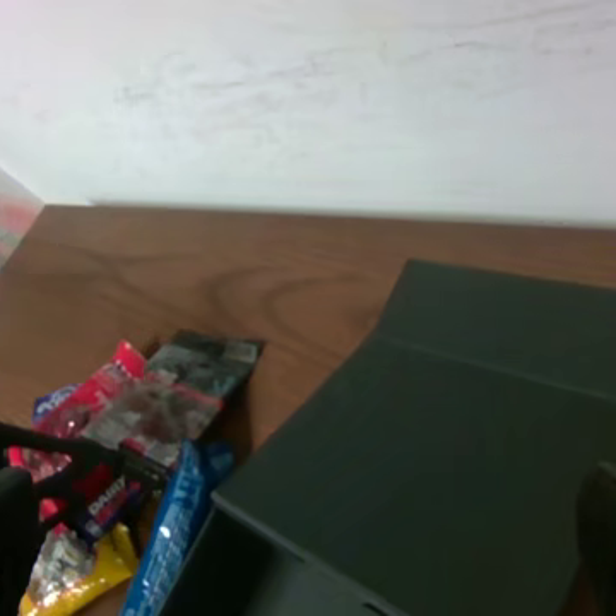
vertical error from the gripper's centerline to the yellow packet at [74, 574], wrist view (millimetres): down: 316
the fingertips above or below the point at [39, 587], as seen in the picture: above
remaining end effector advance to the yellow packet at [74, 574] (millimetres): 246
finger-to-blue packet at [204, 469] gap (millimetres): 358
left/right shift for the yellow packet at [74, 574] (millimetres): left: 186
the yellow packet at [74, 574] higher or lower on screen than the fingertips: lower
